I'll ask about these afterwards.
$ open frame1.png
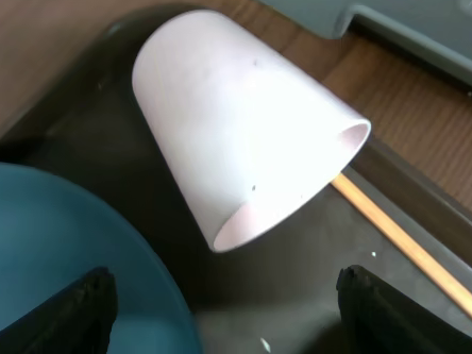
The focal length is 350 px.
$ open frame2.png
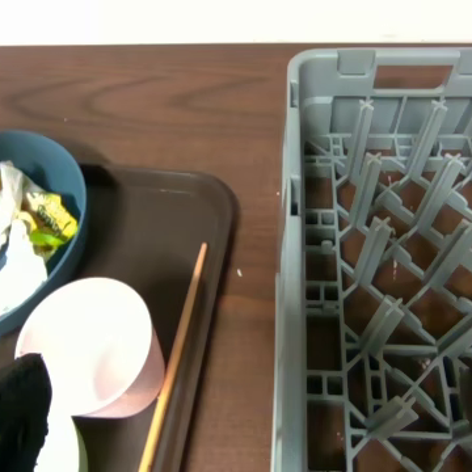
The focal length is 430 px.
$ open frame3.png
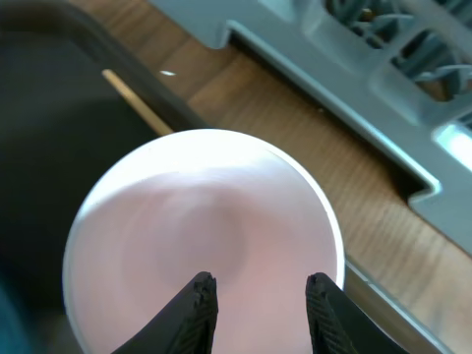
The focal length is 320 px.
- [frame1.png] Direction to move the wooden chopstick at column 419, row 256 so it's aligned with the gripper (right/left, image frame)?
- left
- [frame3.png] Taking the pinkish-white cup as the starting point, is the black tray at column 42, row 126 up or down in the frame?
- up
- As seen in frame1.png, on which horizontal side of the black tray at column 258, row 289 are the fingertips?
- left
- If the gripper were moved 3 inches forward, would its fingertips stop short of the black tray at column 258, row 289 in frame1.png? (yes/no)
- no
